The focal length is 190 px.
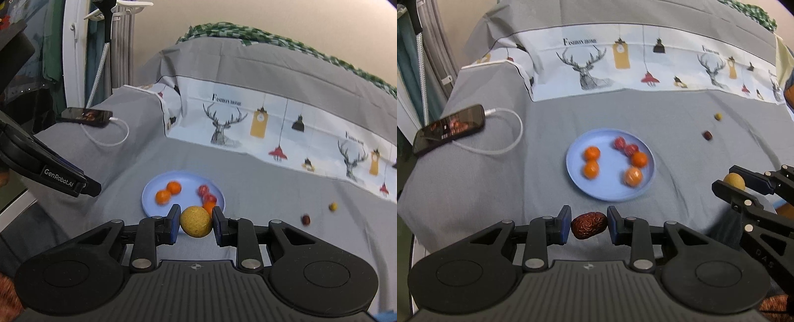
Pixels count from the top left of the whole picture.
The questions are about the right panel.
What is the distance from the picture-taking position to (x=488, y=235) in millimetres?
78

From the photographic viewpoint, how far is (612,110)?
533 millimetres

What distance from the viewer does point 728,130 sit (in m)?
0.490

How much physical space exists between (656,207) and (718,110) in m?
0.502

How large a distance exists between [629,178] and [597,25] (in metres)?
0.570

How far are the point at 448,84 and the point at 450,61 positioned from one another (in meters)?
0.215

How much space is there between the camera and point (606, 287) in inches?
1.92

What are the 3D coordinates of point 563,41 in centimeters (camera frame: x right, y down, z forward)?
(-9.9, -44.8, 55.6)

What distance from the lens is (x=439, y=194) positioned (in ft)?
0.647

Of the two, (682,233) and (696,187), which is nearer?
(682,233)

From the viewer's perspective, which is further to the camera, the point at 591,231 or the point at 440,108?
the point at 440,108

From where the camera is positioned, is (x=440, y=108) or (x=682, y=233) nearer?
(x=682, y=233)

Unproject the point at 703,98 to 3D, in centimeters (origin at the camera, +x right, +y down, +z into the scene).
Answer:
(43.6, -25.8, 58.6)

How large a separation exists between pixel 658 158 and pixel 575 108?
0.929ft

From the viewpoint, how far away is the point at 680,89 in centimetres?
61.7

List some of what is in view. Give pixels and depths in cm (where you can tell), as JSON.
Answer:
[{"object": "wrinkled red date", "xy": [589, 225], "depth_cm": 12.9}, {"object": "loose dark red date", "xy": [707, 135], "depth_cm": 46.5}, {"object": "white charging cable", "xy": [517, 142]}, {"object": "small yellow fruit", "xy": [718, 116], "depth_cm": 51.6}, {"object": "blue plate", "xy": [575, 159], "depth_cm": 41.4}, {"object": "deer-print fabric band", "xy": [620, 67]}]

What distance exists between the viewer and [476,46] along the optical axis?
0.520 m

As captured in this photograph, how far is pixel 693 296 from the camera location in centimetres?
3.9
